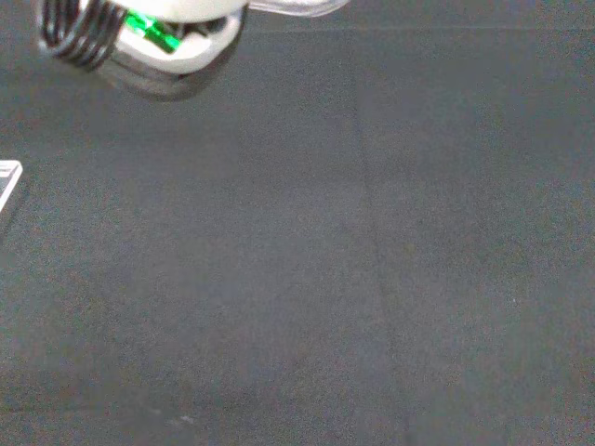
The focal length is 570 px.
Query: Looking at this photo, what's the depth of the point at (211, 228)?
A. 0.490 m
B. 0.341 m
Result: B. 0.341 m
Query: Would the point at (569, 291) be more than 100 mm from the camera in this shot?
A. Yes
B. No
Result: A. Yes
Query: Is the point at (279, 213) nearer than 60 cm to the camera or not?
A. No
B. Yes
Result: B. Yes
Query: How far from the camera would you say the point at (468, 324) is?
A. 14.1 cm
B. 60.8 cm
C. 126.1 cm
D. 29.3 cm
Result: D. 29.3 cm
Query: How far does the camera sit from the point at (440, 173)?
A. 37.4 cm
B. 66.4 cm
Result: A. 37.4 cm
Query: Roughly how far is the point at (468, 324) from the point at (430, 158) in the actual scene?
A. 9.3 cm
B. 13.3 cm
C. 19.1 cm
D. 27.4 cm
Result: B. 13.3 cm
